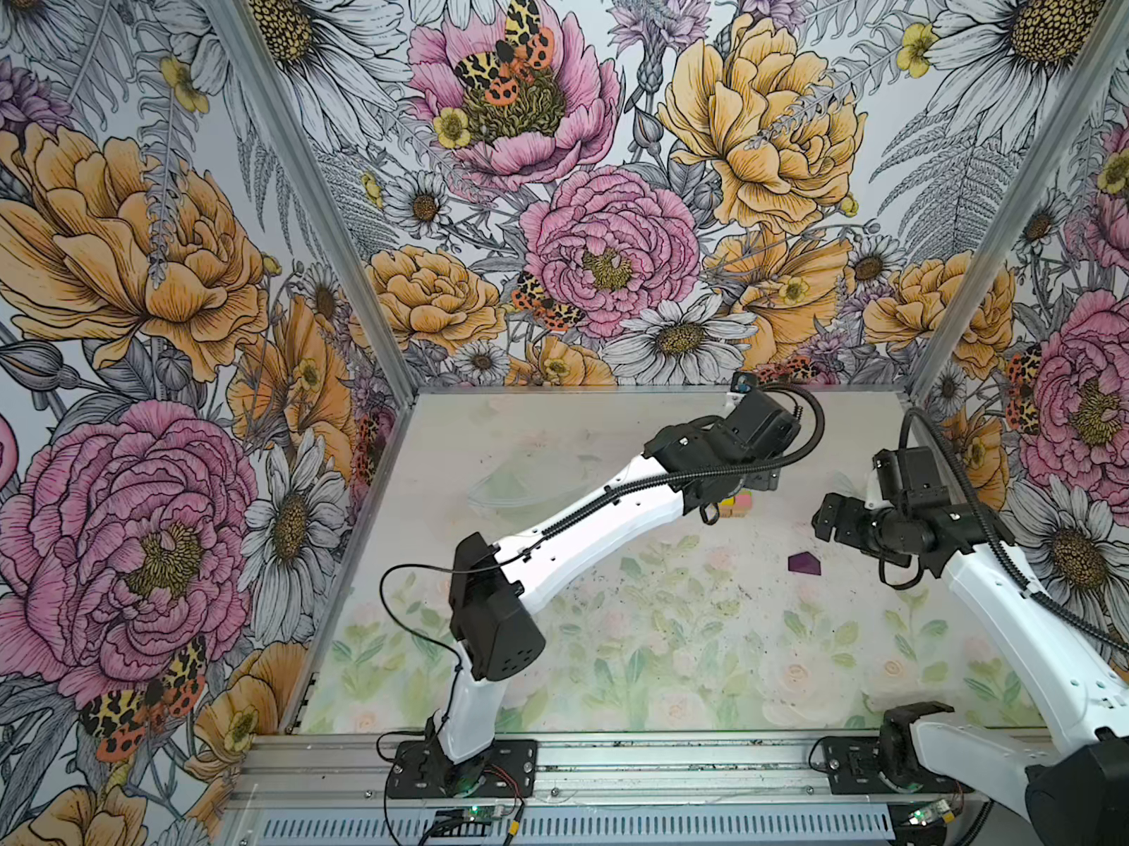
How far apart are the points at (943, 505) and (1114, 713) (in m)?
0.241
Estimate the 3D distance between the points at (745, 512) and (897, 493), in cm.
40.4
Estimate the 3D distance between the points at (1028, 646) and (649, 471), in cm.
36.1
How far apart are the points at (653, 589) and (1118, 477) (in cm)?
70.8
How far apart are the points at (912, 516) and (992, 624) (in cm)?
13.9
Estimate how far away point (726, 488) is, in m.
0.557
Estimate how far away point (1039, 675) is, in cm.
44.9
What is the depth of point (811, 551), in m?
0.963
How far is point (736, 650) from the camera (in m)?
0.860
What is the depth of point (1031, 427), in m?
0.925
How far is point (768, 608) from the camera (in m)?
0.913
